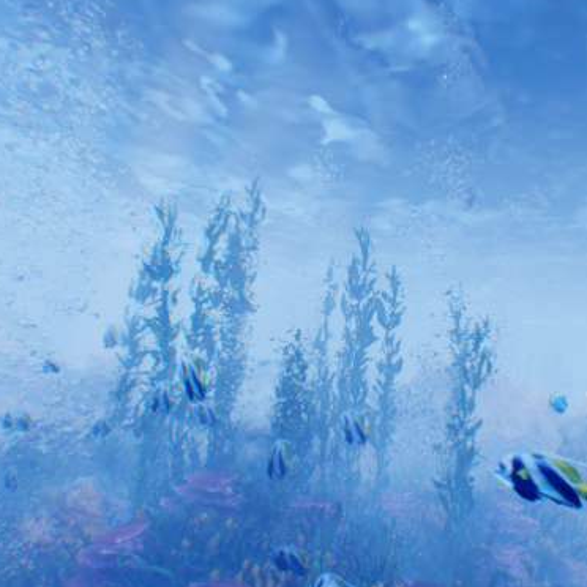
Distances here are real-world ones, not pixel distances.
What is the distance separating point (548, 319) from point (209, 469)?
5743 cm

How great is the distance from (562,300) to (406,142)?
34.0 metres

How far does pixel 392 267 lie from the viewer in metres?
40.6

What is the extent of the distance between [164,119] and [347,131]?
687 centimetres

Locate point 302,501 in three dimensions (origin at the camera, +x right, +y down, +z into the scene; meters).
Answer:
(0.25, 4.38, 10.53)

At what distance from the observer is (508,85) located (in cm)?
1352

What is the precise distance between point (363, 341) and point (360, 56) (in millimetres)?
7888

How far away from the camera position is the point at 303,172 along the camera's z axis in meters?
22.9

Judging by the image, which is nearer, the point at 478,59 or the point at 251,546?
the point at 251,546

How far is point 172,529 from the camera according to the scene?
9.10 meters

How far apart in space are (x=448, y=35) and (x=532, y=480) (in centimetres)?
1173

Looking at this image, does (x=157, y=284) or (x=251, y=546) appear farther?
(x=157, y=284)

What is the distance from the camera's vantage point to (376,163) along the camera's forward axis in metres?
20.4

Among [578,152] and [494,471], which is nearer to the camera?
[494,471]

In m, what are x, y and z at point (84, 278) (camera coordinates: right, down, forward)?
(-30.94, -2.04, 83.34)

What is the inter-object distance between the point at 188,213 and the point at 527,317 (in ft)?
146

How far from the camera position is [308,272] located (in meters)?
48.6

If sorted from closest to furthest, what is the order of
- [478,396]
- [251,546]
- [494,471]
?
[494,471] → [251,546] → [478,396]

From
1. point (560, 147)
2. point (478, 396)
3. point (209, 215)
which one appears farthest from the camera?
point (209, 215)

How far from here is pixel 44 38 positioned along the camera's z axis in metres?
16.0

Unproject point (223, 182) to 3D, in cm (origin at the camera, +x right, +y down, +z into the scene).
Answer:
(-322, -544, 2610)

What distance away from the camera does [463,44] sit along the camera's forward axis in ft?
40.3

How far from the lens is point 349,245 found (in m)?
35.2
